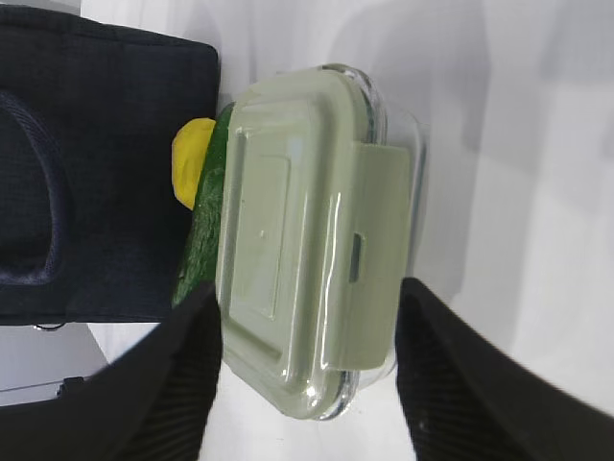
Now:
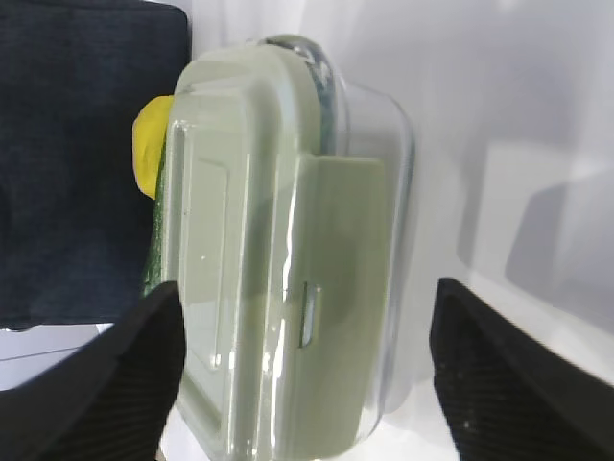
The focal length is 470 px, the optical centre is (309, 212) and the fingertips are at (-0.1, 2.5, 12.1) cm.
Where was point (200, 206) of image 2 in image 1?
[259, 193]
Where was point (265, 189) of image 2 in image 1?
[324, 170]
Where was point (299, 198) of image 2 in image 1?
[353, 173]
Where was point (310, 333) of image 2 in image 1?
[357, 271]
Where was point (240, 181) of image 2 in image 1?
[303, 166]
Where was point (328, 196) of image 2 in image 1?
[372, 173]
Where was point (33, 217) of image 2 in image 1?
[81, 220]
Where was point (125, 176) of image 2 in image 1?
[162, 186]
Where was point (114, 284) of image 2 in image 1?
[144, 285]
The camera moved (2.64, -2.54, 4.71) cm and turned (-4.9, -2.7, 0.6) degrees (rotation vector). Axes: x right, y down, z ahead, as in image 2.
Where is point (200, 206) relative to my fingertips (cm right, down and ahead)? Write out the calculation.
Match in image 1: (259, 193)
Lens distortion: small
With the camera's turn undone = (259, 193) rotated by (4.9, 2.7, -0.6) degrees = (281, 153)
Shift in x = 281 - 200 = 81 px
Pixels from centre = 281 - 309 = -28 px
Depth = (focal length * move right - pixels from centre * move ahead) / shift = (470 * 2.64 - (-28) * 4.71) / 81 = (1240.8 - (-131.88)) / 81 = 1372.68 / 81 = 16.9 cm
Right of the camera = (x - centre x) * depth / focal length = (200 - 309) * 16.9 / 470 = -3.9 cm
Down from the camera = (y - centre y) * depth / focal length = (206 - 212) * 16.9 / 470 = -0.2 cm
From the fingertips = (right, down, depth) - fingertips = (-3.9, -0.2, 16.9) - (-0.1, 2.5, 12.1) = (-3.8, -2.7, 4.8) cm
Between the fingers? no
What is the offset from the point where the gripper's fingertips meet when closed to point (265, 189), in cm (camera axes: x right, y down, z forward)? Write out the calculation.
Match in image 1: (324, 170)
Lens distortion: small
With the camera's turn undone = (324, 170) rotated by (4.9, 2.7, -0.6) degrees = (346, 129)
Shift in x = 346 - 265 = 81 px
Pixels from centre = 346 - 309 = 37 px
Depth = (focal length * move right - pixels from centre * move ahead) / shift = (470 * 2.64 - 37 * 4.71) / 81 = (1240.8 - 174.27) / 81 = 1066.53 / 81 = 13.2 cm
Right of the camera = (x - centre x) * depth / focal length = (265 - 309) * 13.2 / 470 = -1.2 cm
Down from the camera = (y - centre y) * depth / focal length = (189 - 212) * 13.2 / 470 = -0.6 cm
From the fingertips = (right, down, depth) - fingertips = (-1.2, -0.6, 13.2) - (-0.1, 2.5, 12.1) = (-1.1, -3.1, 1.1) cm
Between the fingers? no
